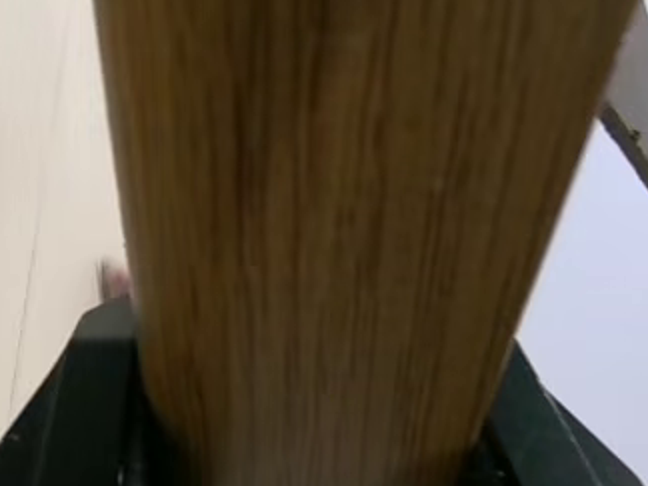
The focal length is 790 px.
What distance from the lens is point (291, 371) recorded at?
6.1 centimetres

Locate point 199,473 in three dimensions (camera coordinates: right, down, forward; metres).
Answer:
(-0.011, 0.020, 0.069)

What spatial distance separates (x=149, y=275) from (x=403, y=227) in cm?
1.9

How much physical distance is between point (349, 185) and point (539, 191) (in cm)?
1.3

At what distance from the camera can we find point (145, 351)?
65 mm

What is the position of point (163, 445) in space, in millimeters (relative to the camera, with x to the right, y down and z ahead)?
(-15, 18, 70)

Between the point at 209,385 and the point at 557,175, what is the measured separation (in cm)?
3.0

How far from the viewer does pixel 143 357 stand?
0.217 feet

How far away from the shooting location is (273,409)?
64 mm

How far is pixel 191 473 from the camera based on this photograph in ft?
0.229

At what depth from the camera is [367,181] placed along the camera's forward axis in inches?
2.14

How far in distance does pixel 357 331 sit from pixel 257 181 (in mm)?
14

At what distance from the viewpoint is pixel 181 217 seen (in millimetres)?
55

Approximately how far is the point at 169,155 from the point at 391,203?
0.051 feet

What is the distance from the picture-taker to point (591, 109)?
0.056 metres

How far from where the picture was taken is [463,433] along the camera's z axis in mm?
68

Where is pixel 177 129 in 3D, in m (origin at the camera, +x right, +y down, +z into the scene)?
(-0.010, -0.008, 0.053)
